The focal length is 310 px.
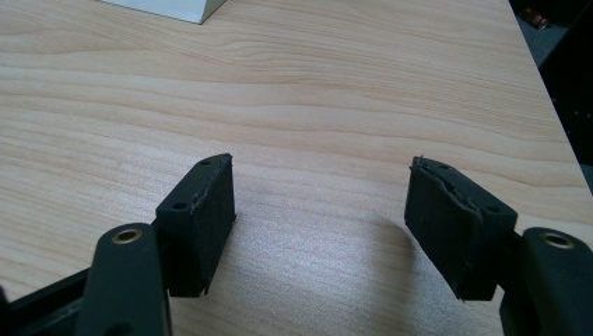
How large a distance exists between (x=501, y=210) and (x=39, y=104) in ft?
0.564

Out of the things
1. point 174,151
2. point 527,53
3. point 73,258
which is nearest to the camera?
point 73,258

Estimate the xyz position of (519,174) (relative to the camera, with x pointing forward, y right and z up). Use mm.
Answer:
(129, 95, -3)

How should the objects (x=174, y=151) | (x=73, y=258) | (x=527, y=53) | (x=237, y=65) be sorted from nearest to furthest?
(x=73, y=258), (x=174, y=151), (x=237, y=65), (x=527, y=53)

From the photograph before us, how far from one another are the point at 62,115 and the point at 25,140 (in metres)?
0.016

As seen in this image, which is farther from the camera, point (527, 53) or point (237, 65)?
point (527, 53)

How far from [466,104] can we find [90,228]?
172 millimetres

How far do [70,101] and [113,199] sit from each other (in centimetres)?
6.0

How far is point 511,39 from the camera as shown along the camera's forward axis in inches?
7.84

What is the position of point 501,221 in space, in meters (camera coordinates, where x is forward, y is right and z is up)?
(0.064, 0.044, -0.011)

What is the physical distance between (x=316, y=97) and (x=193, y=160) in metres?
0.066

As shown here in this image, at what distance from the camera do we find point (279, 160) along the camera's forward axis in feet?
0.402

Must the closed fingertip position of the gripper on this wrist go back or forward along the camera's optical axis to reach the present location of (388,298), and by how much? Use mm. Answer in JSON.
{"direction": "back", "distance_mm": 19}

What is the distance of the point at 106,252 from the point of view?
5.5cm

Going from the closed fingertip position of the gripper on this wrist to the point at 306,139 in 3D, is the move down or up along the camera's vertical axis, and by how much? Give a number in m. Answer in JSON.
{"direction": "up", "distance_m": 0.019}

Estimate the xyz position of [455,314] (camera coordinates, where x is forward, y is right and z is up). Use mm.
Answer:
(92, 49, -45)

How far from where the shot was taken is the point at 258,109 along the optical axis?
13.9 cm

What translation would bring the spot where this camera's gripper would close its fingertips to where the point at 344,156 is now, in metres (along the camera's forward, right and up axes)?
(0.014, 0.011, 0.011)

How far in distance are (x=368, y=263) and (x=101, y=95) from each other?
13.3 cm

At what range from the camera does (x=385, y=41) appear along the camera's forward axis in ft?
0.606

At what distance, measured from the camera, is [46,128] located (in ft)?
0.402

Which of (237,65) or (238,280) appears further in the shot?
(237,65)

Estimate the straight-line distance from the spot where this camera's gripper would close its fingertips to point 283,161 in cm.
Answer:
1.9

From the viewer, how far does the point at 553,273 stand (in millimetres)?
53

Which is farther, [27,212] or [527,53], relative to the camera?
[527,53]

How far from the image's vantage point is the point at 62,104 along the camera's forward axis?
131 millimetres

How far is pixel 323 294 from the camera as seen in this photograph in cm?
9.3
